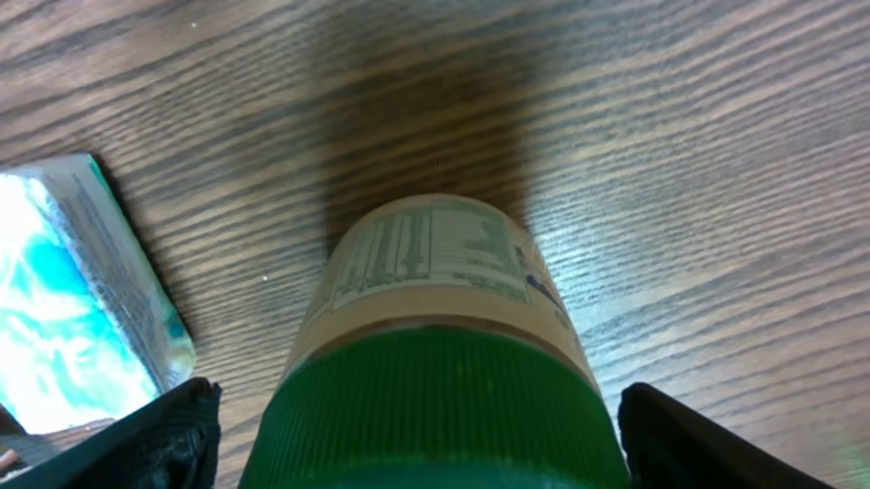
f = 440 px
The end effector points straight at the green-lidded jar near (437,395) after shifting 0.00 m right and 0.03 m up.
